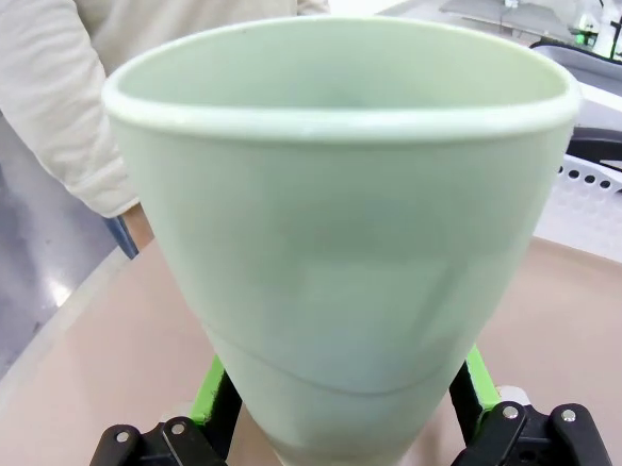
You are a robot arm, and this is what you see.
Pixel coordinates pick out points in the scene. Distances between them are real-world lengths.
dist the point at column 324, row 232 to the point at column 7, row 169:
350 centimeters.
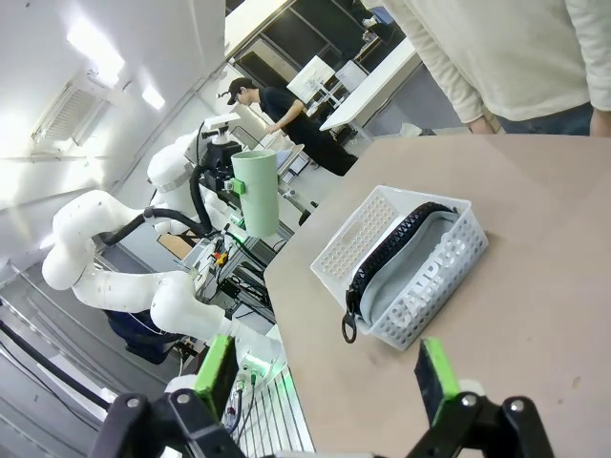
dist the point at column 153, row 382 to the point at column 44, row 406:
135 centimeters.
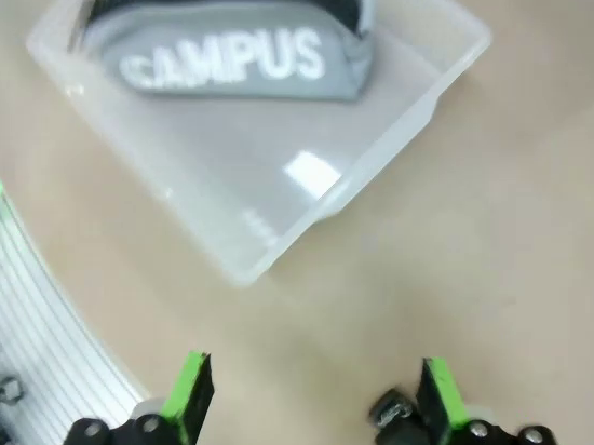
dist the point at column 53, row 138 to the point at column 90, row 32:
15 centimeters.
